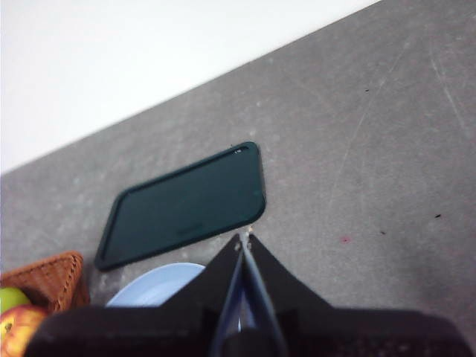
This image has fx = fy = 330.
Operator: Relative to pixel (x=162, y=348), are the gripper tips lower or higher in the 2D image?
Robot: Higher
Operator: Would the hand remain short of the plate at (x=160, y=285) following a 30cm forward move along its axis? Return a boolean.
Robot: False
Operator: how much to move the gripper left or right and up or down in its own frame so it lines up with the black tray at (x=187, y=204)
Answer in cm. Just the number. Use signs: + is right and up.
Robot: [-8.2, -14.2]
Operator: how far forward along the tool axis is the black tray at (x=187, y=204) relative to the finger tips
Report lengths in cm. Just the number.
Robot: 32.6
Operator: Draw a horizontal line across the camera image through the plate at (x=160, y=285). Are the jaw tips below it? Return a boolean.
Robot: False
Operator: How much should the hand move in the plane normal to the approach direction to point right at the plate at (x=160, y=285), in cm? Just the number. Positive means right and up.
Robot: [-10.0, -19.5]
